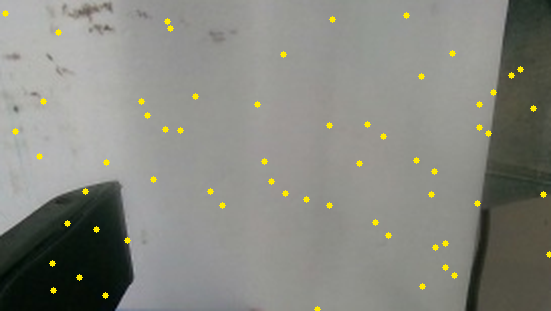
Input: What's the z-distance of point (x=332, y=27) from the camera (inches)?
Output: 9.8
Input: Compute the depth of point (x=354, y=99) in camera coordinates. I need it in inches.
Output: 10.2
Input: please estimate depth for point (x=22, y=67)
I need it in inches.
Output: 10.8
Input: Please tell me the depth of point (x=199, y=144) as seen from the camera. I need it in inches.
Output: 10.9
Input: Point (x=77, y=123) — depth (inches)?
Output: 11.1
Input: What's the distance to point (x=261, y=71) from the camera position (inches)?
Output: 10.2
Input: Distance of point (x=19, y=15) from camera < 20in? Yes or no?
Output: Yes
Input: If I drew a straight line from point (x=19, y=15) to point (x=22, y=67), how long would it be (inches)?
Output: 1.2
